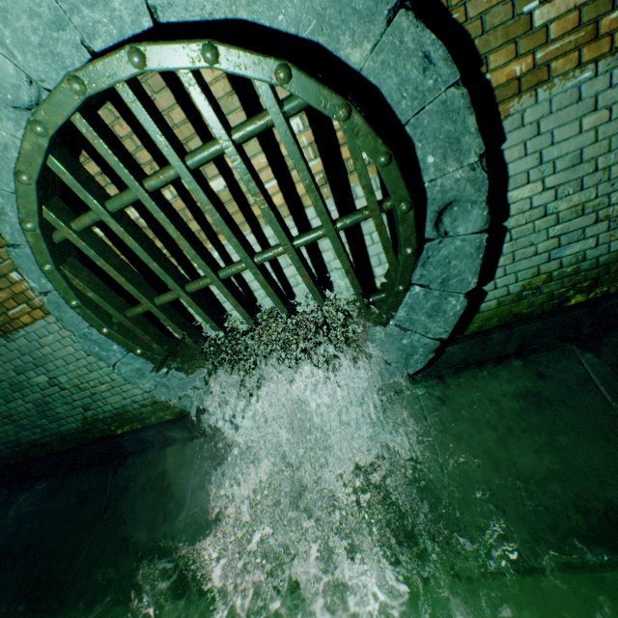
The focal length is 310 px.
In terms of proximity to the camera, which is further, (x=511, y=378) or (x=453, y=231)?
(x=511, y=378)

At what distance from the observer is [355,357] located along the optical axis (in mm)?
2701

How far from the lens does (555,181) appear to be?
209cm

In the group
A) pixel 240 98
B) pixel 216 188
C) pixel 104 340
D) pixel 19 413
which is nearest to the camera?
pixel 240 98

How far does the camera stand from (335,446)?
9.39 feet

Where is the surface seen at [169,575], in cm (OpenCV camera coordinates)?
(-122, 232, 269)

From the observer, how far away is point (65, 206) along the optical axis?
196 centimetres

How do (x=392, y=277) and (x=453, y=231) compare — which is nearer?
(x=453, y=231)

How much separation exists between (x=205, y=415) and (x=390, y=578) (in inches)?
80.9

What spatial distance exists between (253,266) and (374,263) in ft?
3.20

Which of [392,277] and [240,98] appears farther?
[392,277]

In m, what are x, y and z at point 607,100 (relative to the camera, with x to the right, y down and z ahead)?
(1.79, -1.25, 1.85)

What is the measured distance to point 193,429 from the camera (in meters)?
3.56

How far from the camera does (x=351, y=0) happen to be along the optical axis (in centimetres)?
146

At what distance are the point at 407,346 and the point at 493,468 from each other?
106cm

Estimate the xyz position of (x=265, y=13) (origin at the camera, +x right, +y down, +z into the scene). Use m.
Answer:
(-0.21, -1.42, 1.49)

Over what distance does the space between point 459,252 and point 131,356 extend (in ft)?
9.36

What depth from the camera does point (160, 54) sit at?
1.33 metres

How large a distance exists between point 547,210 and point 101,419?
4.95 meters

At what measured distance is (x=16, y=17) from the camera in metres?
1.48

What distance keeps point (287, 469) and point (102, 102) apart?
10.4 feet

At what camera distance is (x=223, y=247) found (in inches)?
99.0

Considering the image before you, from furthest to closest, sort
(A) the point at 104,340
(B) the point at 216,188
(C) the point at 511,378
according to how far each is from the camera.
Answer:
(A) the point at 104,340 > (C) the point at 511,378 > (B) the point at 216,188
